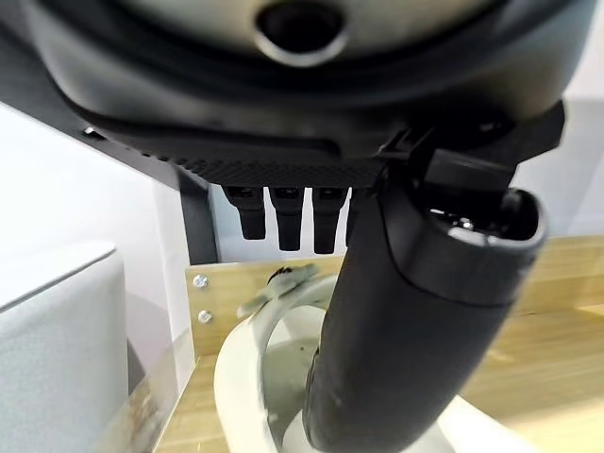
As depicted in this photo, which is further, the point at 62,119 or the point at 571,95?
the point at 571,95

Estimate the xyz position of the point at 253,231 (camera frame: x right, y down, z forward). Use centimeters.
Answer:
(-3.6, -0.4, 16.4)

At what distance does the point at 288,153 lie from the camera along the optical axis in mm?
64

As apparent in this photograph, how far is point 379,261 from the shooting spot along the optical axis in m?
0.055

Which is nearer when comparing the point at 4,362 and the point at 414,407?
the point at 414,407

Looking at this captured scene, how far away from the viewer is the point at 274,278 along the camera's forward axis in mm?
181

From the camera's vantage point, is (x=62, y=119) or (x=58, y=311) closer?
(x=62, y=119)

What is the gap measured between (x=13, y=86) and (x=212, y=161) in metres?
0.047

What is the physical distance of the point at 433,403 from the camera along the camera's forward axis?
7.1 centimetres

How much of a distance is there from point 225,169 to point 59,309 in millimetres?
321

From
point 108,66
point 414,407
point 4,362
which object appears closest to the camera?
point 108,66

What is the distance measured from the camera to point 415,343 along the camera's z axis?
0.055 metres

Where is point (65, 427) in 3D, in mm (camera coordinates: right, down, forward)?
(-246, 187, 277)

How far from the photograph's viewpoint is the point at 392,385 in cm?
6.5

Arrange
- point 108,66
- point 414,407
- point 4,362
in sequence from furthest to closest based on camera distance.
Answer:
point 4,362 > point 414,407 > point 108,66

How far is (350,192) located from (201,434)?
137 millimetres

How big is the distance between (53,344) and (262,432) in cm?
29.0

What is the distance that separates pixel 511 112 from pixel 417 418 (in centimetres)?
7.4

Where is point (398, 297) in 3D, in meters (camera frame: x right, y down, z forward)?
(0.015, 0.011, 0.053)

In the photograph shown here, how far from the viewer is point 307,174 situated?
0.078 meters

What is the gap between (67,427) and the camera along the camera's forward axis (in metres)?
0.279

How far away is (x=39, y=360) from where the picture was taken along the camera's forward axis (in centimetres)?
26.2

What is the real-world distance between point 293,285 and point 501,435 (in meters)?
0.117
